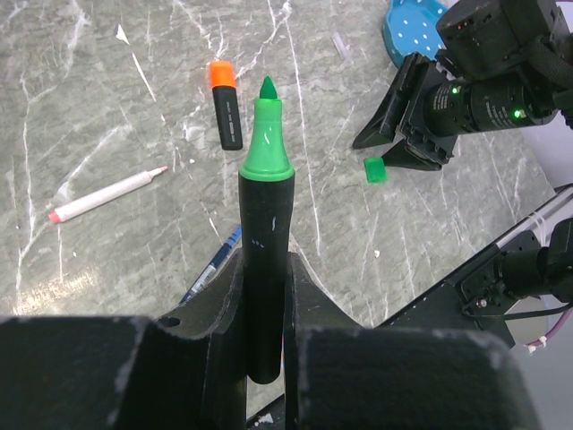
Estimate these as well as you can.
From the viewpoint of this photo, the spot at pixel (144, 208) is 34.1 centimeters away.
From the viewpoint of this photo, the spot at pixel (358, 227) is 43.3 centimeters away.
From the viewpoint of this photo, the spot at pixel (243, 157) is 39.8 centimeters away.
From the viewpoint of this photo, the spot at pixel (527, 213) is 57.6 centimeters away.
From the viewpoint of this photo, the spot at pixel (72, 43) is 35.8 centimeters away.
